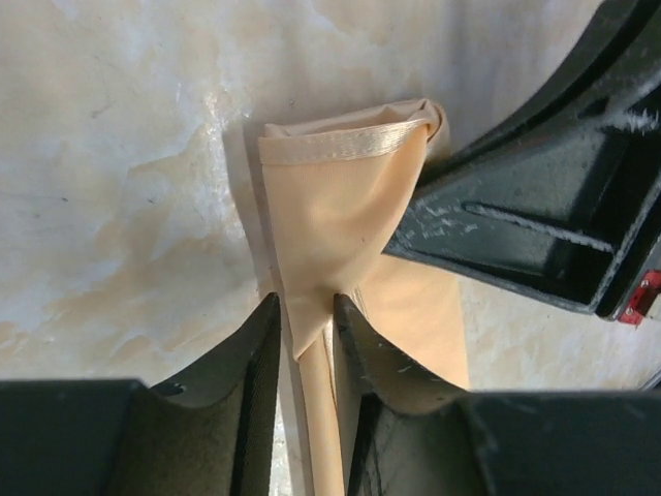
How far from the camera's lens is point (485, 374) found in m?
0.274

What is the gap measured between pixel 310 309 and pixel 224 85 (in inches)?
3.27

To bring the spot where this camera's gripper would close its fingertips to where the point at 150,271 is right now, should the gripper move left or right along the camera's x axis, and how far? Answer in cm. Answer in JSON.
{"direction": "left", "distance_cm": 4.9}

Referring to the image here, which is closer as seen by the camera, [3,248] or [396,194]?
[3,248]

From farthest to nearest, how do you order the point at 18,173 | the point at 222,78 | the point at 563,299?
the point at 563,299 → the point at 222,78 → the point at 18,173

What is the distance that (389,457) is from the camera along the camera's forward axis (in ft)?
0.210

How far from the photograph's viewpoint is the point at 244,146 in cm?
14.6

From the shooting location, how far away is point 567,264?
163mm

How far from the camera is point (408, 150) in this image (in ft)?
0.487

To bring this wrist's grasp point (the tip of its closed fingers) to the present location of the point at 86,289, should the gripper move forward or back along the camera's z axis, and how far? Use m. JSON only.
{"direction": "back", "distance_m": 0.021}

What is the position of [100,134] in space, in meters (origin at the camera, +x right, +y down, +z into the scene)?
(-0.064, -0.031, 0.120)

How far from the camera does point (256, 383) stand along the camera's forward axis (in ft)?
0.332

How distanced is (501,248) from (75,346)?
0.144 metres

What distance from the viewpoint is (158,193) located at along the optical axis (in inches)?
5.25

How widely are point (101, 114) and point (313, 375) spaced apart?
0.124 metres

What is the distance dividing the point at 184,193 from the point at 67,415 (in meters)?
0.114

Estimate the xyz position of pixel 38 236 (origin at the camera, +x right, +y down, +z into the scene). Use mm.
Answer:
(-80, -3, 117)

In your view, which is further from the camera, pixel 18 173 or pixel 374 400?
pixel 18 173

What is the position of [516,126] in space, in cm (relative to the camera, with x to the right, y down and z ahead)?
(6.5, -4.2, 15.8)

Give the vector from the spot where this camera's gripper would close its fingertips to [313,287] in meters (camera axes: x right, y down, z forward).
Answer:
(0.002, -0.005, 0.013)

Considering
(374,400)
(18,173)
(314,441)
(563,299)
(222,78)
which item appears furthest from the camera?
(314,441)

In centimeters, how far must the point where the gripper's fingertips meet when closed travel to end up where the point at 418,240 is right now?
4.6

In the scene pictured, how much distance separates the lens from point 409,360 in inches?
3.67

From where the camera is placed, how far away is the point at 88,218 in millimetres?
123

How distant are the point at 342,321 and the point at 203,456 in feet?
0.245

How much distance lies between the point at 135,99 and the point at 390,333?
14.6 centimetres

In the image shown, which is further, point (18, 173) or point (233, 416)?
point (18, 173)
